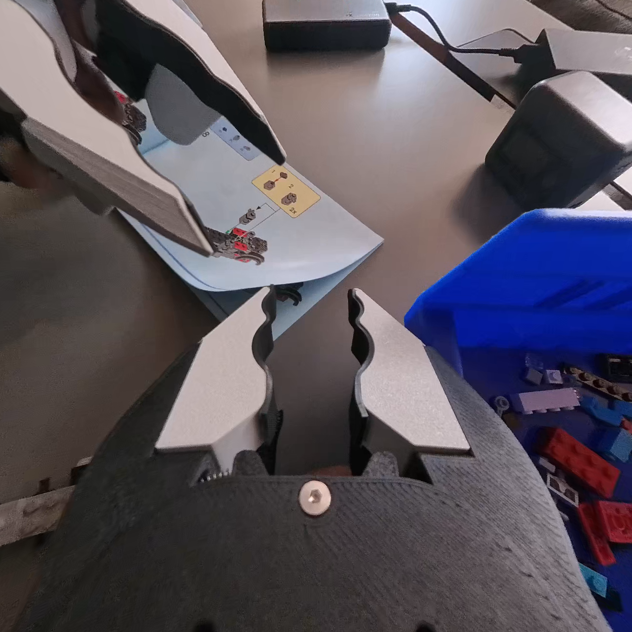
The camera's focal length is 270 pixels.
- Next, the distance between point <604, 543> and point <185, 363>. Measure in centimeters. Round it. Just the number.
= 21
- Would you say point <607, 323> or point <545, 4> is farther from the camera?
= point <545, 4>
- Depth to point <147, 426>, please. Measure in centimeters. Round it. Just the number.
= 7
